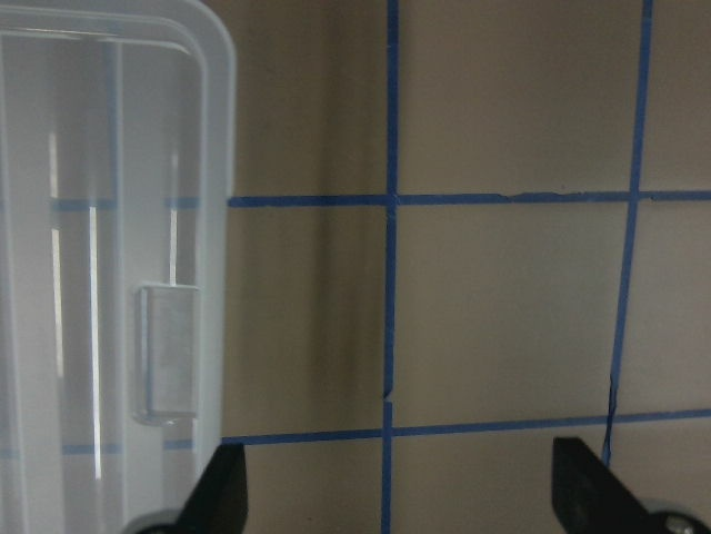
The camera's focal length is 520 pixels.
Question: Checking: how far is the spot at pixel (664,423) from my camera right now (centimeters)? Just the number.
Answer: 55.4

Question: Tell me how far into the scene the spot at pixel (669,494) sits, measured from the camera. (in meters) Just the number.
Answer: 0.573

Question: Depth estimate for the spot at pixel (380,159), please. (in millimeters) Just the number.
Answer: 473

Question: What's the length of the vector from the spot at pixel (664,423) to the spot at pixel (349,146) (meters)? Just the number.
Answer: 0.446

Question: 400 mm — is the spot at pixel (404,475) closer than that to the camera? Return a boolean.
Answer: False

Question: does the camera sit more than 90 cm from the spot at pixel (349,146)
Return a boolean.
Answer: False

